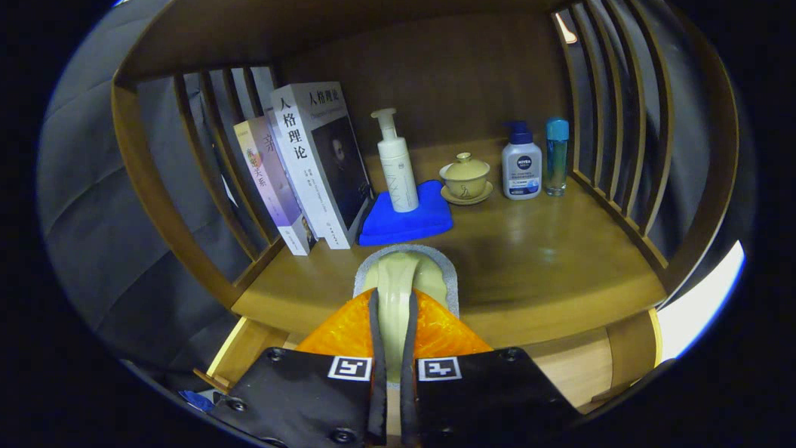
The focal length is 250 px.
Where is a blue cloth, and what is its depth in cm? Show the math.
Position in the image: (391, 227)
Opposite edges: (363, 225), (447, 203)
Apparent size = √((447 − 363)² + (225 − 203)²) = 87 px
True size ≈ 12.6 cm
Depth = focal length × true size / apparent size = 250 × 12.6 / 87 = 36.2 cm
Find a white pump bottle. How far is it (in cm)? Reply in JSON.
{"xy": [394, 156], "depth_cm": 34.2}
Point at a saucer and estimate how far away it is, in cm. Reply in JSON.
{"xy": [488, 190], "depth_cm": 38.0}
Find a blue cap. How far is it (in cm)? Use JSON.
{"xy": [555, 125], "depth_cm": 28.5}
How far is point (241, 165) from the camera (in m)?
0.308
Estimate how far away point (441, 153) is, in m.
0.432
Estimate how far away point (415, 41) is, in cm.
33.9
